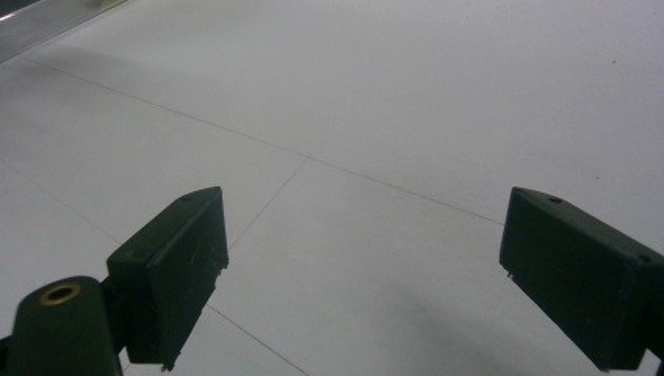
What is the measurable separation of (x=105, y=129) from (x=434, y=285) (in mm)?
246

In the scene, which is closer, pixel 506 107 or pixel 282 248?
pixel 282 248

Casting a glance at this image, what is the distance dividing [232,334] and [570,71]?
246mm

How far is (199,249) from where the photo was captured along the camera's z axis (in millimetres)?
81

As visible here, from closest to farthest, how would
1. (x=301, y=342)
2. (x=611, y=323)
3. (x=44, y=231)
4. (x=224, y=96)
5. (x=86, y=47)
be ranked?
(x=611, y=323), (x=301, y=342), (x=44, y=231), (x=224, y=96), (x=86, y=47)

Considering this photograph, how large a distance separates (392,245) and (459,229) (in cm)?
3.1

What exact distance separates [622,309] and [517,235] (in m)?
0.026

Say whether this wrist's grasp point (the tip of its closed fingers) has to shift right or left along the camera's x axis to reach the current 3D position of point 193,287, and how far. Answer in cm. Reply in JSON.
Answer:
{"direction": "left", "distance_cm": 4.0}

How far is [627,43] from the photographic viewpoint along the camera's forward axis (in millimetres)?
226

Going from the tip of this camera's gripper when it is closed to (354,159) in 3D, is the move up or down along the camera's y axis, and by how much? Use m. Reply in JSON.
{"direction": "up", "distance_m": 0.022}

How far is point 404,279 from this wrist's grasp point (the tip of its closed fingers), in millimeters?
47

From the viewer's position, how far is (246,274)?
15.2cm

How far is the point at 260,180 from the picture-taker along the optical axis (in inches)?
7.45

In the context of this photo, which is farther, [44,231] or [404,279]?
[44,231]

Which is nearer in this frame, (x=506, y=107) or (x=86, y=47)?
(x=506, y=107)

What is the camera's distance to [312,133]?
20.9cm

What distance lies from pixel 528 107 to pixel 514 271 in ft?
0.491

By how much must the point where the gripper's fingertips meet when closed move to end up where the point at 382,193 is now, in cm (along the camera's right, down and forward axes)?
(1.7, -0.4, 5.9)

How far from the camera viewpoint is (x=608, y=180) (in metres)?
0.158

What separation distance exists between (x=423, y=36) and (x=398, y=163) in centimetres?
14.2

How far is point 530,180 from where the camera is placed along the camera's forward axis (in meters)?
0.164

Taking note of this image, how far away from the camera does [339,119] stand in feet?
0.703

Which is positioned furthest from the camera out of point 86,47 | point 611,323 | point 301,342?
point 86,47

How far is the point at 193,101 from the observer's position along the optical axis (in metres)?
0.253

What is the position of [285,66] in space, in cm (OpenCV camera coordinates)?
(-3.6, -9.5, 26.7)

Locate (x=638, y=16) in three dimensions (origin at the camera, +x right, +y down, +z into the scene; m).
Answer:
(0.221, -0.123, 0.244)

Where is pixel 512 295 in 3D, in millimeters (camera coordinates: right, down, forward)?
(70, 41, 130)
